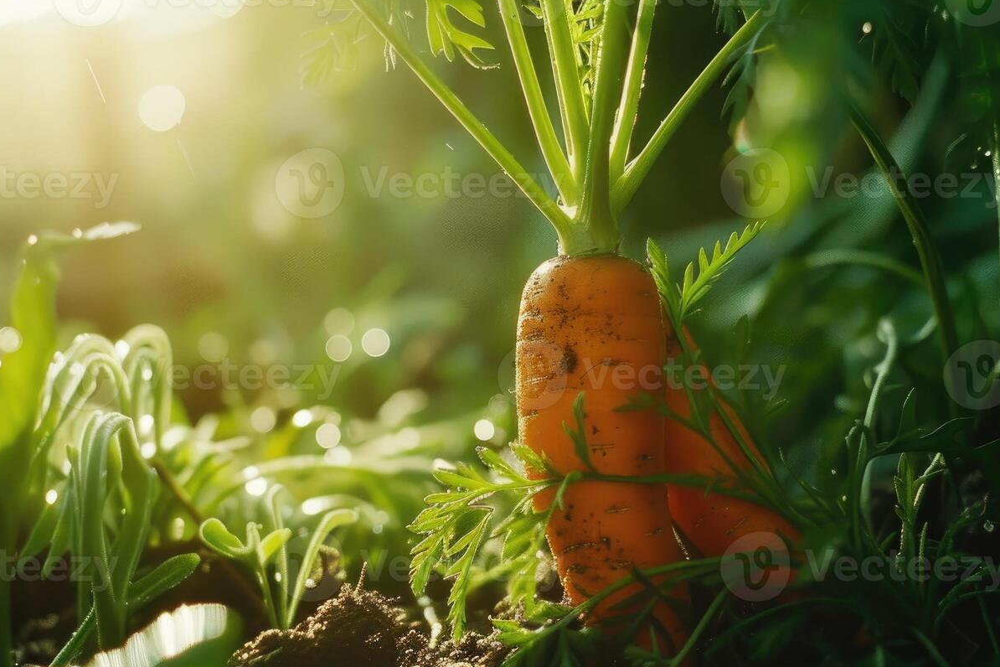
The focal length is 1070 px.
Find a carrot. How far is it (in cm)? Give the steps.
Position in the image: (608, 369)
Edge pixels: (578, 259), (644, 639)
Span in the image = √((644 − 578)² + (639 − 259)²) = 386 px
True span ≈ 12.5 cm
Distance from the camera = focal length × true span / span in the image = 1070 × 12.5 / 386 = 34.7 cm
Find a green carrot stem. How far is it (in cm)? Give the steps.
Position in the image: (682, 111)
Edge pixels: (614, 209), (760, 12)
Span in the image = √((760 − 614)² + (209 − 12)²) = 245 px
True span ≈ 7.9 cm
Distance from the camera = focal length × true span / span in the image = 1070 × 7.9 / 245 = 34.5 cm
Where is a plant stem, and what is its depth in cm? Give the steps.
Position in the image: (917, 231)
Edge pixels: (851, 101), (956, 402)
Span in the image = √((956 − 851)² + (402 − 101)²) = 319 px
True span ≈ 10.0 cm
Distance from the camera = focal length × true span / span in the image = 1070 × 10.0 / 319 = 33.5 cm
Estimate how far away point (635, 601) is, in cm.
32.5
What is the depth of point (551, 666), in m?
0.312
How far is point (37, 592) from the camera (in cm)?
41.2
